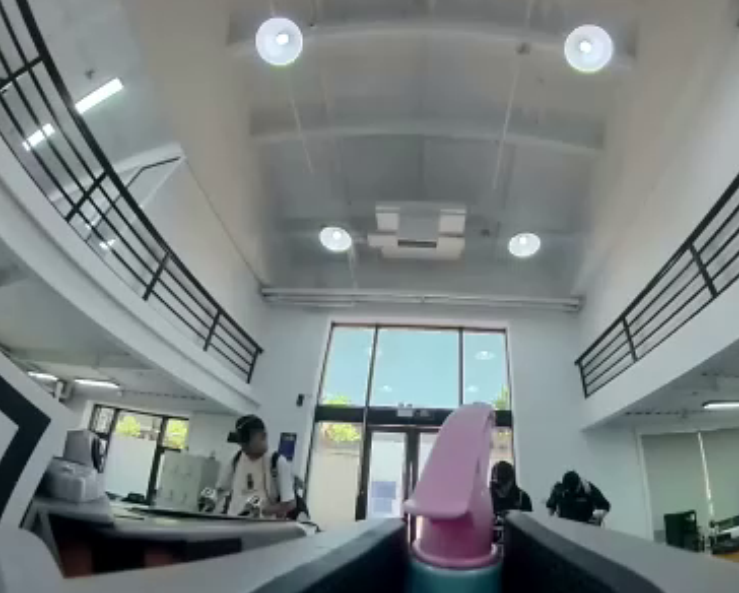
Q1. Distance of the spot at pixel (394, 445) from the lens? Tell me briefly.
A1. It's 12.9 ft away.

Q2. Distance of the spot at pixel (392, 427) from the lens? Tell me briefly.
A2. It's 13.3 ft away.

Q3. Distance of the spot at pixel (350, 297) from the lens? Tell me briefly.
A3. It's 16.0 ft away.

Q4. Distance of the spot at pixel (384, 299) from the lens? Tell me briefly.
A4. It's 15.7 ft away.

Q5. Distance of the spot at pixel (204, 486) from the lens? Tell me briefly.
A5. It's 12.0 ft away.

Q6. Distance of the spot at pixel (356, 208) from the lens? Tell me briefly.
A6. It's 15.7 ft away.

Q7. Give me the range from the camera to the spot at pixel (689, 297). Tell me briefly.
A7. 6.0 ft.

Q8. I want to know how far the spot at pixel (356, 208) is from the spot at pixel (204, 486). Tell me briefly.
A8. Just about 14.6 ft.

